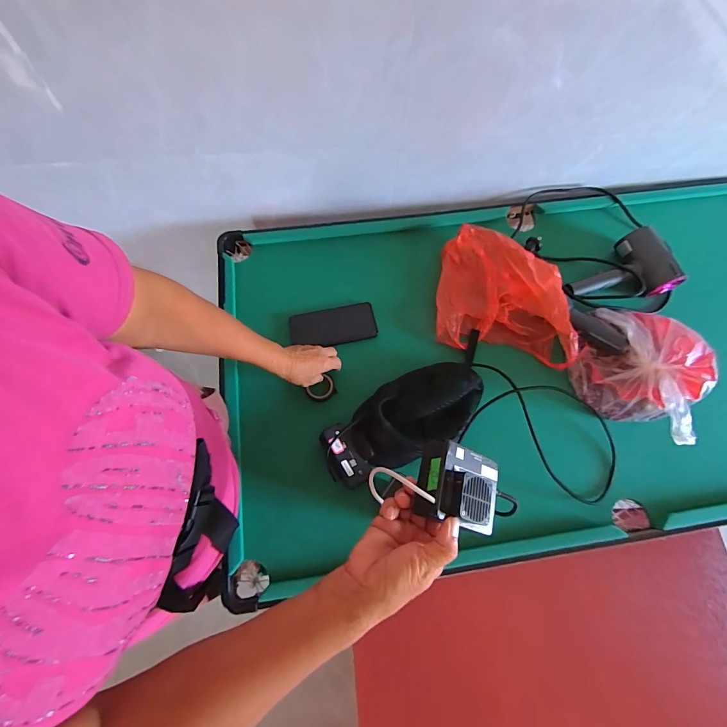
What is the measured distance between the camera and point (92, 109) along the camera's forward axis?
0.547 m

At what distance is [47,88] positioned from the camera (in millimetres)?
511

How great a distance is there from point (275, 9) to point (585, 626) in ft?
3.569

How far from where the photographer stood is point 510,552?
0.554 metres

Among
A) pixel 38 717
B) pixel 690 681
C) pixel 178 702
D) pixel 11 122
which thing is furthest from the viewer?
pixel 690 681

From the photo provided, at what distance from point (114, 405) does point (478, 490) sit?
0.299 m

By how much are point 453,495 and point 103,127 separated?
2.407ft

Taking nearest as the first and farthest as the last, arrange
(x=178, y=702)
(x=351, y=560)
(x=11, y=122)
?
(x=178, y=702) < (x=351, y=560) < (x=11, y=122)

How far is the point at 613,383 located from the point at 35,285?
74.6 centimetres

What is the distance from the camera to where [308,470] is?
619 mm

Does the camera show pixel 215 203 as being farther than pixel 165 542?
Yes

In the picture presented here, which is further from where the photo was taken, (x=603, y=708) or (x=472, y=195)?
(x=472, y=195)

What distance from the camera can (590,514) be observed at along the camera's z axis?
591mm

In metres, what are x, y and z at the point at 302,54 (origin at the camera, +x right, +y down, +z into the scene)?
(-0.086, -0.441, 0.516)

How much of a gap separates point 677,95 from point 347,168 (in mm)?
600

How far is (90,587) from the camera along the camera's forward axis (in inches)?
8.69

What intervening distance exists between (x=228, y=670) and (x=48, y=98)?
2.449ft

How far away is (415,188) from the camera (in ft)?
2.416

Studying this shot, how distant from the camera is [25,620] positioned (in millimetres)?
189

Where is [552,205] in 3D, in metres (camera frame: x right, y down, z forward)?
(0.423, -0.353, 0.808)

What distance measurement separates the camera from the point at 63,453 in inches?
8.23

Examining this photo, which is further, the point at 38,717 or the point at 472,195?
the point at 472,195

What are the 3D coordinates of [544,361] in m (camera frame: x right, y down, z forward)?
(0.345, -0.003, 0.690)
